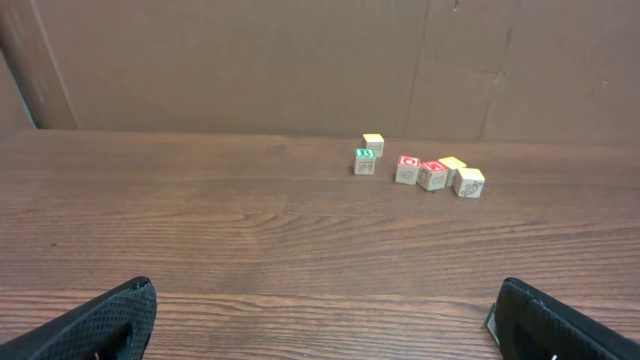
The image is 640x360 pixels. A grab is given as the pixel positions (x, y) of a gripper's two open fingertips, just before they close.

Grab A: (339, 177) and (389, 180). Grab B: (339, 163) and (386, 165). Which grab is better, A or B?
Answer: B

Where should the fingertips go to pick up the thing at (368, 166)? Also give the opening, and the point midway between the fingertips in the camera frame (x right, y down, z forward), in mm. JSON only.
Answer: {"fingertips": [[346, 166], [379, 167]], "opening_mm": 51, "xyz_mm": [64, -21, 502]}

